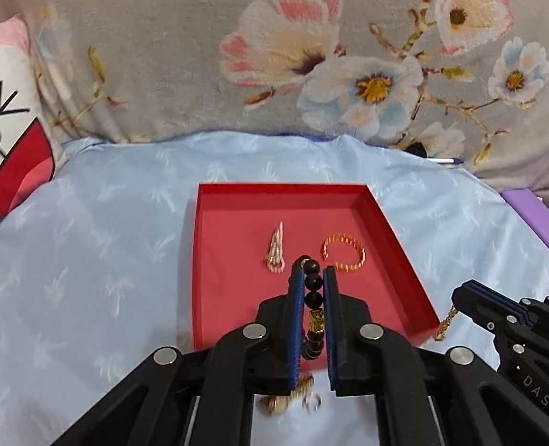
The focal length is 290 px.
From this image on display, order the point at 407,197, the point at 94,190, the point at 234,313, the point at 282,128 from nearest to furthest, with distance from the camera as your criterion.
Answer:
the point at 234,313
the point at 94,190
the point at 407,197
the point at 282,128

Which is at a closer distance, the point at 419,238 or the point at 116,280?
the point at 116,280

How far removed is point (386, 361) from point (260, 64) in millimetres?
447

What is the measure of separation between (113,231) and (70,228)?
7.3cm

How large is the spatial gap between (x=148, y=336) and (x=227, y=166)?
28.0cm

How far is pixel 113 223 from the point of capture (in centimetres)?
35.7

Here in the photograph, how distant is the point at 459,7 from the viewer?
0.29 metres

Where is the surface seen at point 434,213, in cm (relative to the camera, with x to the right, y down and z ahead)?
(26.8, -1.2, 43.8)

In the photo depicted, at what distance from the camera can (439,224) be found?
0.42 meters

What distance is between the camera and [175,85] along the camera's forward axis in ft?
1.40

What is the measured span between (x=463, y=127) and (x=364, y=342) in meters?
0.61

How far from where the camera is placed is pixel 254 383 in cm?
6.8

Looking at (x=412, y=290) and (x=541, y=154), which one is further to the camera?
(x=541, y=154)

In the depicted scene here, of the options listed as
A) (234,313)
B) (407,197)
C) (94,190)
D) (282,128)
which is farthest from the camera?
(282,128)

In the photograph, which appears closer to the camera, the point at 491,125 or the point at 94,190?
the point at 94,190

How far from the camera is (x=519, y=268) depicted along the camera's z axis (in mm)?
385

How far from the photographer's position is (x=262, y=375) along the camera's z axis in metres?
0.07

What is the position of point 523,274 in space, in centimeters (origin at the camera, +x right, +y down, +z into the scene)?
(43.5, 10.5, 37.5)

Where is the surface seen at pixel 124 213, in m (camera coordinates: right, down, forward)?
(-0.211, -0.009, 0.371)

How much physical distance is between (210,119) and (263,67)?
138 mm

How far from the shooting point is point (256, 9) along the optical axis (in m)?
0.33

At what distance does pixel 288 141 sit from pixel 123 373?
1.455 ft

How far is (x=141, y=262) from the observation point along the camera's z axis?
1.085 ft
